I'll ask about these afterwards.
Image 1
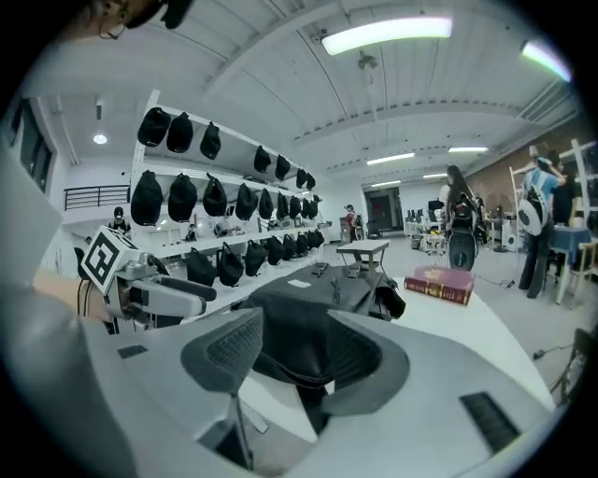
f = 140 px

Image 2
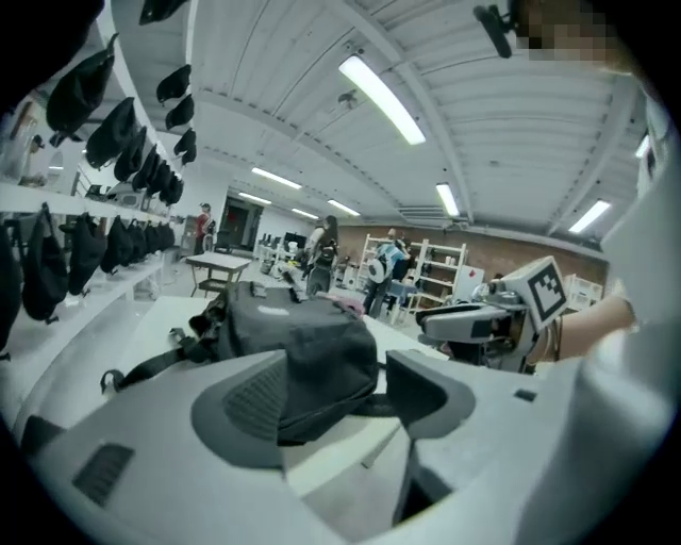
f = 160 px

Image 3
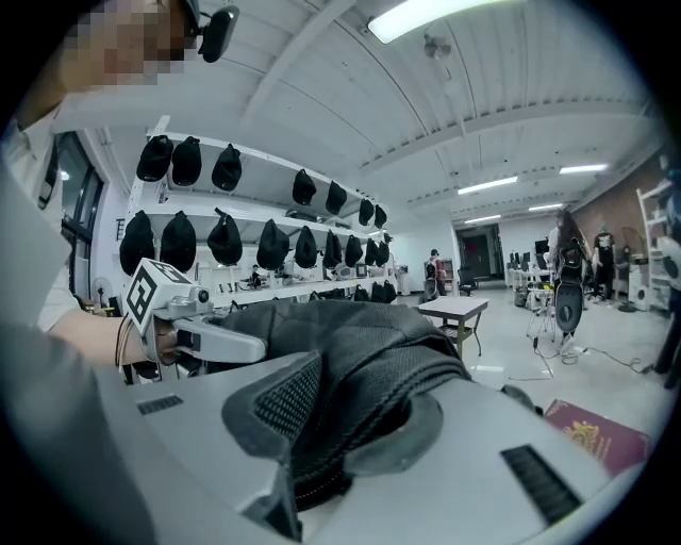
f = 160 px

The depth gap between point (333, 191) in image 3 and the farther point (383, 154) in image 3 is 99 centimeters.
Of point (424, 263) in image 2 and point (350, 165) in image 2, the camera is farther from point (424, 263) in image 2.
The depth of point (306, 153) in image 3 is 201 centimeters.
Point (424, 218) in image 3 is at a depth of 419 centimeters.
